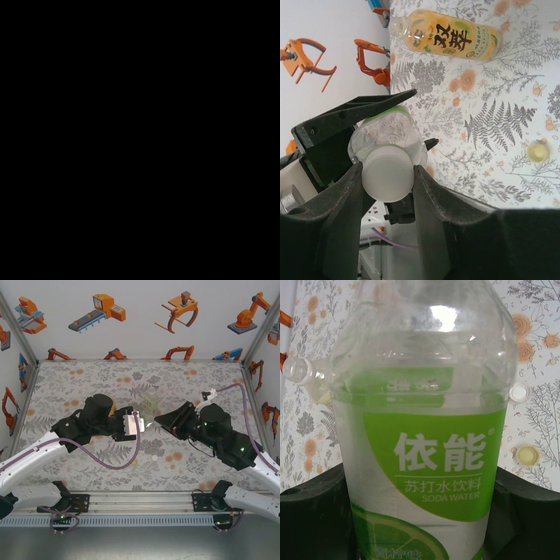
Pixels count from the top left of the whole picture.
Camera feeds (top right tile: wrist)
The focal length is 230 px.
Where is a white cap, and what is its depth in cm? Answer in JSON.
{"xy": [386, 174], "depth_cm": 13.6}
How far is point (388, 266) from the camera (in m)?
0.909
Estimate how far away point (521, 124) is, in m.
0.390
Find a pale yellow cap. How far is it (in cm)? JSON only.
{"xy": [536, 151], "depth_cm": 36.9}
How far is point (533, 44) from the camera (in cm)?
36.3
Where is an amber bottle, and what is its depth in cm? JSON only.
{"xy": [449, 36], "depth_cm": 35.6}
